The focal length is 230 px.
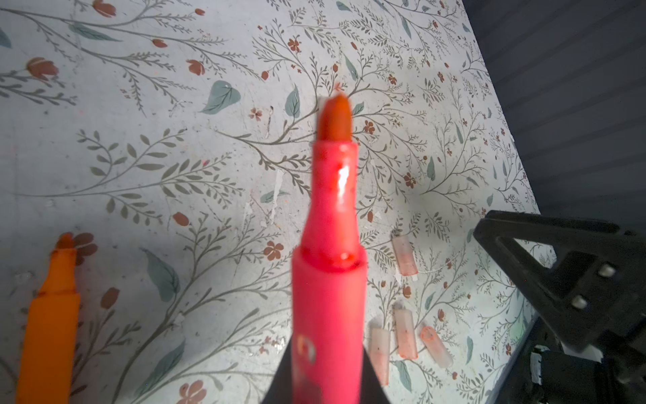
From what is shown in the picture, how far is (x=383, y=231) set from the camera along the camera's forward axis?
228 millimetres

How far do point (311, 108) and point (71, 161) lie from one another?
16.6cm

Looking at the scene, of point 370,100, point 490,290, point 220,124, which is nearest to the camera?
point 220,124

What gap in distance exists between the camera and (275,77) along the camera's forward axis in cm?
19.9

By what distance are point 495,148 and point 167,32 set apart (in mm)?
491

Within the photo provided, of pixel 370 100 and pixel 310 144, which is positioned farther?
pixel 370 100

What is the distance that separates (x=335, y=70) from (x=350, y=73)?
0.021m

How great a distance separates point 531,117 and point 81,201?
0.702 m

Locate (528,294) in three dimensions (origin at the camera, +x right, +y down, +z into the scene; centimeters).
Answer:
(13.2, 5.6, 14.6)

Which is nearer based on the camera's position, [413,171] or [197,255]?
[197,255]

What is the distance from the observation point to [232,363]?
5.48 inches

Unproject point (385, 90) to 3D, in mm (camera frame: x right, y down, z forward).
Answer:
(76, -128, 278)

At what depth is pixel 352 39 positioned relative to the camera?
266 mm

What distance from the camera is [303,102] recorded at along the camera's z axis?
209 mm

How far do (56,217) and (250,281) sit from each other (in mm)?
103

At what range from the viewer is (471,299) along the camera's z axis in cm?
27.9

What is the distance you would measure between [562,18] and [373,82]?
45.6 centimetres

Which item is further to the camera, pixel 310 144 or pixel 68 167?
pixel 310 144

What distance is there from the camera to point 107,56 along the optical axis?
0.139 metres

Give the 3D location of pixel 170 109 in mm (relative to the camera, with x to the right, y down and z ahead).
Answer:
(-102, -58, 151)

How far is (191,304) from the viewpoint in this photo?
135 mm

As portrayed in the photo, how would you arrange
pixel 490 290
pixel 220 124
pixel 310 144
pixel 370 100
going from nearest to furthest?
pixel 220 124, pixel 310 144, pixel 370 100, pixel 490 290

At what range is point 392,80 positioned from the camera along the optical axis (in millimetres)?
290
